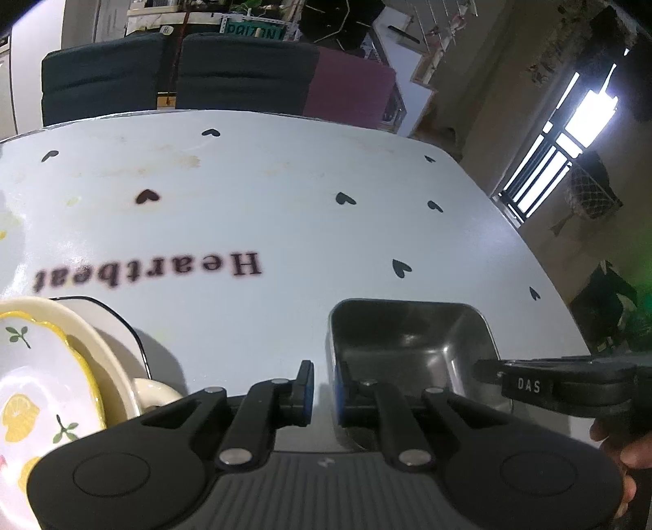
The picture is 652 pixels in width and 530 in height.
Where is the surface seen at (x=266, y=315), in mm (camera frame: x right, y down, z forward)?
(-47, 13, 239)

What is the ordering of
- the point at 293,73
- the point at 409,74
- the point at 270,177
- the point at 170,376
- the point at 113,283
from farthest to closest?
the point at 409,74 → the point at 293,73 → the point at 270,177 → the point at 113,283 → the point at 170,376

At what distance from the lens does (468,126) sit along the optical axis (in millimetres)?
2347

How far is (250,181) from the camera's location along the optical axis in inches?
13.16

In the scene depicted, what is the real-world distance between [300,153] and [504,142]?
2523 mm

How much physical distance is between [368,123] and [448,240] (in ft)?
5.822

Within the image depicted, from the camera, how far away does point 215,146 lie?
36.0 centimetres

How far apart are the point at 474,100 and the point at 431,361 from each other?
3.036 meters

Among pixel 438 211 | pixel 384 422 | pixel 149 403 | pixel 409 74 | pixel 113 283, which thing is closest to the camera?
pixel 384 422

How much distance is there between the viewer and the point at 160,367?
0.187m

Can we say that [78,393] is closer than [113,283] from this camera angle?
Yes

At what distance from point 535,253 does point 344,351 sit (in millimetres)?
2336

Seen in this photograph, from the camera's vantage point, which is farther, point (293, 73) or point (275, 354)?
point (293, 73)

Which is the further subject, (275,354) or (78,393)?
(275,354)

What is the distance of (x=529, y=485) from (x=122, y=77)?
96.8cm

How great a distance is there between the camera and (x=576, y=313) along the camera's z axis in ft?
4.478

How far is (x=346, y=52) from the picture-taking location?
1.431 m

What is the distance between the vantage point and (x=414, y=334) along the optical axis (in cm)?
23.6

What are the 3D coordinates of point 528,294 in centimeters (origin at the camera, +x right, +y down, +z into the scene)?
(30.6, -0.6, 38.8)

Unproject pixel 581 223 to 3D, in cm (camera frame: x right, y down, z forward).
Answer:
(174.7, -51.3, 148.5)

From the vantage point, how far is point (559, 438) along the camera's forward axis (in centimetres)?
5.3

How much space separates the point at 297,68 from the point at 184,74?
316mm

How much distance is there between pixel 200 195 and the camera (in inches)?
11.68
